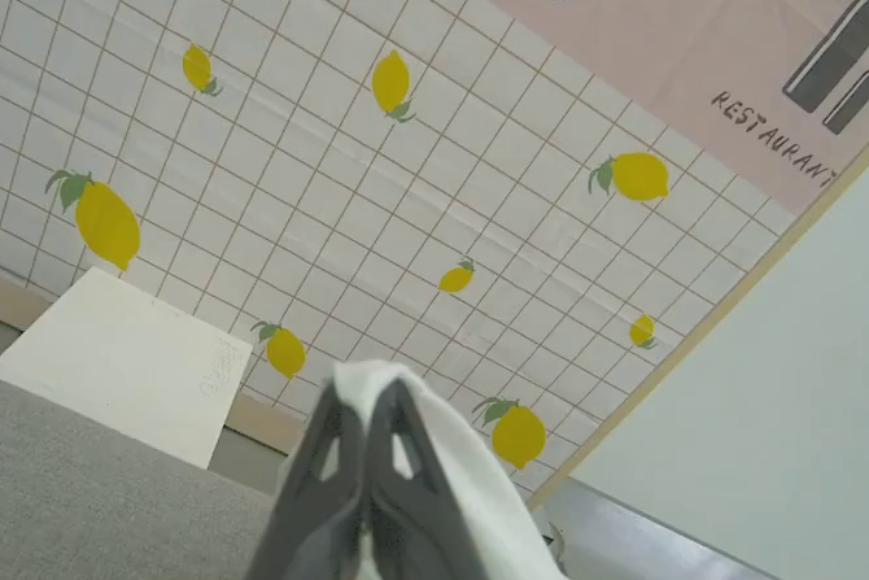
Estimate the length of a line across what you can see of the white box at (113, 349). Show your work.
Real size ~ 21.8 cm
Edge pixels: (40, 317), (233, 402)
Apparent size = sqrt((233 - 40)**2 + (402 - 317)**2) = 211 px
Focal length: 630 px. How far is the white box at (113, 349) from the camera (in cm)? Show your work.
Distance from the camera = focal length * real size / apparent size = 630 * 21.8 / 211 = 65.1 cm
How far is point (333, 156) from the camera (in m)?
0.678
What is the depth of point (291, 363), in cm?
81.4
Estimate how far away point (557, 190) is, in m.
0.685
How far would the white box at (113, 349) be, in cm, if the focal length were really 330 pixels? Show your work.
Distance from the camera = focal length * real size / apparent size = 330 * 21.8 / 211 = 34.1 cm
